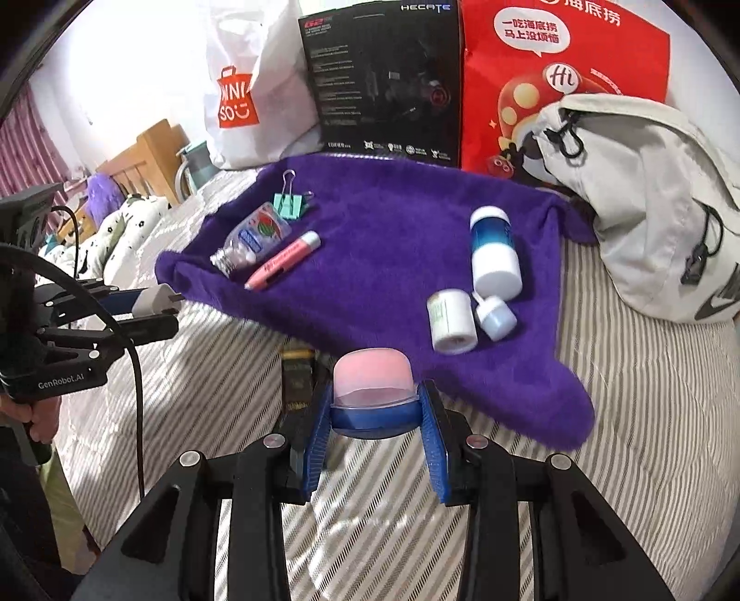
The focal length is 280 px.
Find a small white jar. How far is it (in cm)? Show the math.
Position in the image: (451, 321)
Opposite edges: (430, 325), (473, 318)
Apparent span = sqrt((473 - 430)^2 + (325 - 318)^2) = 44 px
Physical span ≈ 2.7 cm
Depth = focal length * physical span / apparent span = 280 * 2.7 / 44 = 17.2 cm
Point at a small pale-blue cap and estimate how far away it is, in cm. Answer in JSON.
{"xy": [496, 317], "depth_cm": 17.1}
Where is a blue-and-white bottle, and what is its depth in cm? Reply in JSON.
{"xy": [493, 252], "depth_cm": 18.4}
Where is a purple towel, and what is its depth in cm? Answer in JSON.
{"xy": [393, 241], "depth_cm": 24.9}
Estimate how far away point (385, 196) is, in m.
0.289
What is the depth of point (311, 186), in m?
0.318
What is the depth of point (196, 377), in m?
0.198
